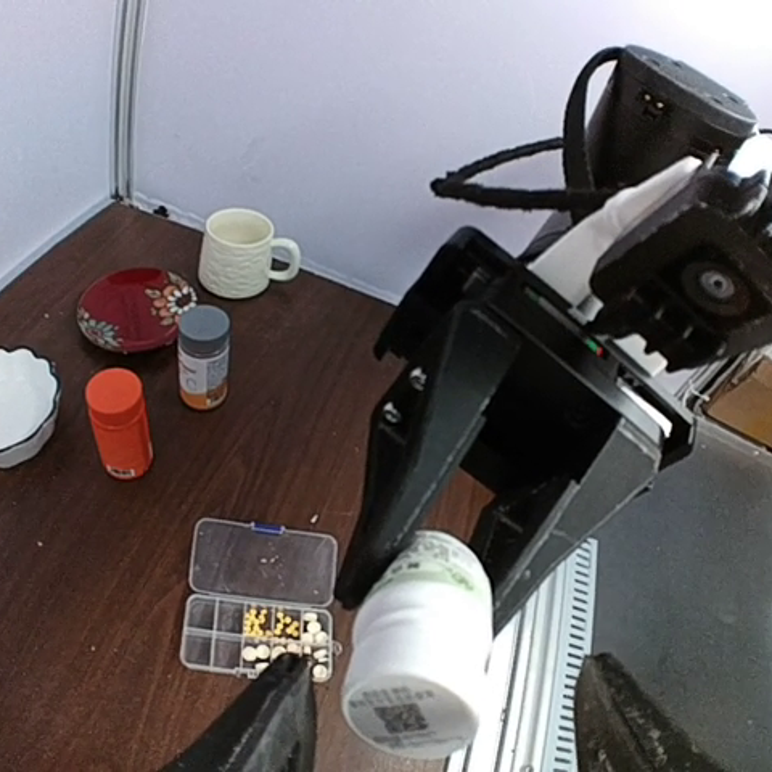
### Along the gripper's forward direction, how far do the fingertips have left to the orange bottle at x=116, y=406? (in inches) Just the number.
11.7

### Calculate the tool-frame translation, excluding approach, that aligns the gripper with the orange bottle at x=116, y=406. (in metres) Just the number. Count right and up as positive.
-0.276, -0.081

